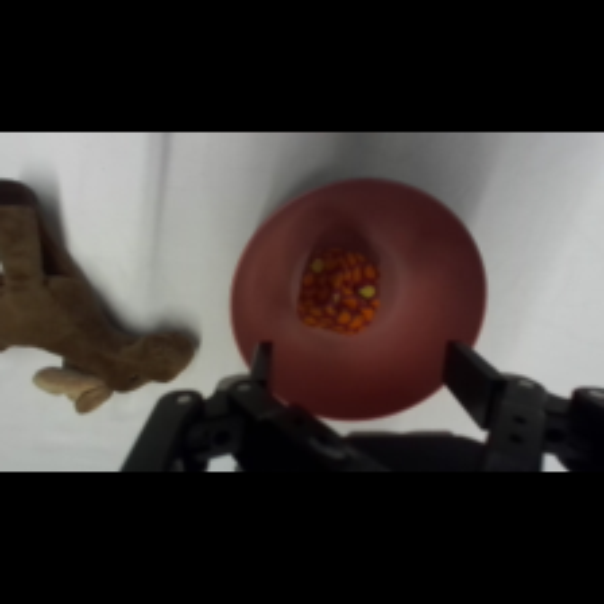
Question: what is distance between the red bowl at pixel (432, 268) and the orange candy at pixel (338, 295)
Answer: about 76 millimetres

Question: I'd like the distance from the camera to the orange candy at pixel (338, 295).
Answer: about 230 millimetres

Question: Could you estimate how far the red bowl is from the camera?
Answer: about 244 millimetres

